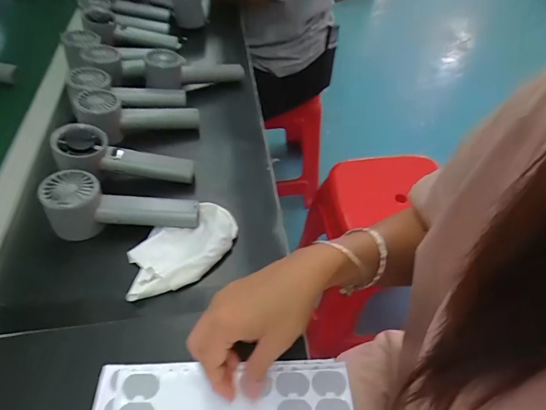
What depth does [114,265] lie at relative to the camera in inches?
15.46

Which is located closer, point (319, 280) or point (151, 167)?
point (319, 280)

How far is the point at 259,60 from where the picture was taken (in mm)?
1044

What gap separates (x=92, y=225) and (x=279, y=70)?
0.778 m

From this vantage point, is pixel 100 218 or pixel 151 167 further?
pixel 151 167

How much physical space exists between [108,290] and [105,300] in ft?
0.035

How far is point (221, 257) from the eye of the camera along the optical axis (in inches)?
15.74

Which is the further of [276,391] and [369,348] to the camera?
[369,348]

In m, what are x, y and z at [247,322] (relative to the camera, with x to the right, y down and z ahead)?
(-0.020, 0.091, 0.286)

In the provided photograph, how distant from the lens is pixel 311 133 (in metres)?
1.277

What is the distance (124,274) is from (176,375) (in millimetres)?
122

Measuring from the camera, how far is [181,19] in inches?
35.59

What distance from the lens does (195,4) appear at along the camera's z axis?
2.731 feet

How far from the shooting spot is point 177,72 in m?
0.596

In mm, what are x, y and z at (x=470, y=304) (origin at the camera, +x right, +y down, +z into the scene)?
(117, 59, 220)

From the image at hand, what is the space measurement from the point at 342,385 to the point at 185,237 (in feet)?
0.709

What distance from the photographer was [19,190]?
0.432 m

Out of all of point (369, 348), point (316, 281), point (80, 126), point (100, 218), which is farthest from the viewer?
point (369, 348)

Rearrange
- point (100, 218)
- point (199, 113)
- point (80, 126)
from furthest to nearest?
point (199, 113) > point (80, 126) > point (100, 218)

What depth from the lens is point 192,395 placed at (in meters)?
0.309

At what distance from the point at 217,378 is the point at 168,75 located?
1.575 ft

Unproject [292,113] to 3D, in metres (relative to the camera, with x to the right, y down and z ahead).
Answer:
(0.059, -0.279, 1.127)
